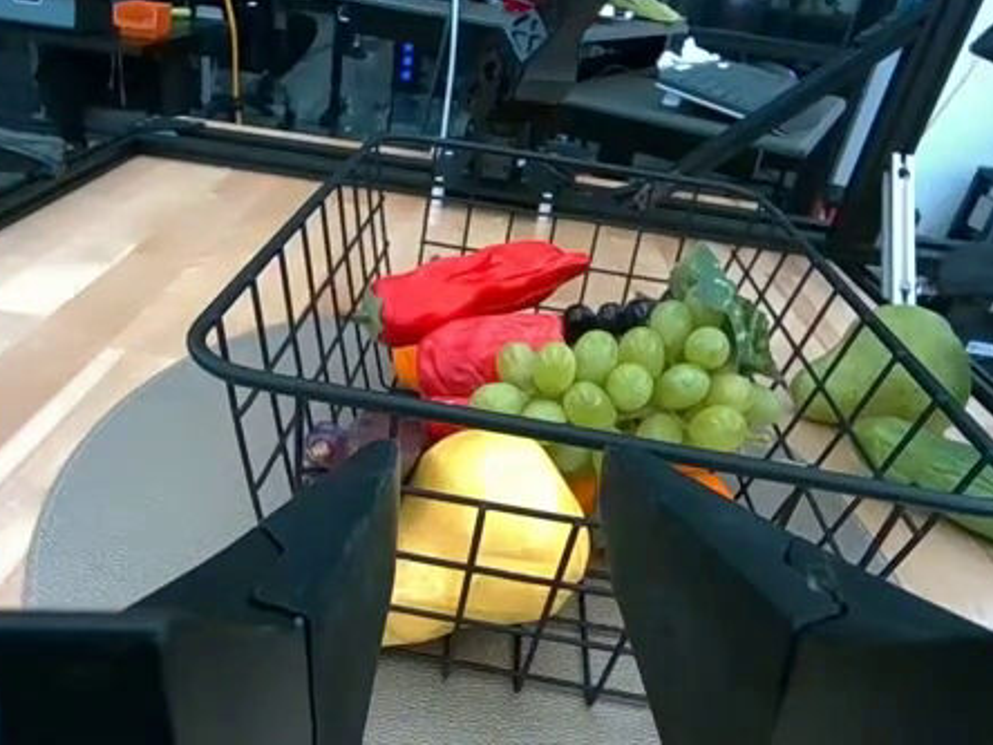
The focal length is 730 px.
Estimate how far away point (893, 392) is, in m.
0.42
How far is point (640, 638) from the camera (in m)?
0.09
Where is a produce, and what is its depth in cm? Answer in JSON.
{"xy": [920, 329], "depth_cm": 41.7}
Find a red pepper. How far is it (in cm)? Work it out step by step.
Pixel: (499, 278)
Endpoints: (370, 318), (581, 253)
Size in pixels = sqrt((581 - 370)^2 + (318 - 253)^2) = 221 px
Physical size ≈ 12.0 cm
Depth = focal length * physical size / size in pixels = 730 * 12.0 / 221 = 39.6 cm
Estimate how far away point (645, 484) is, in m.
0.09
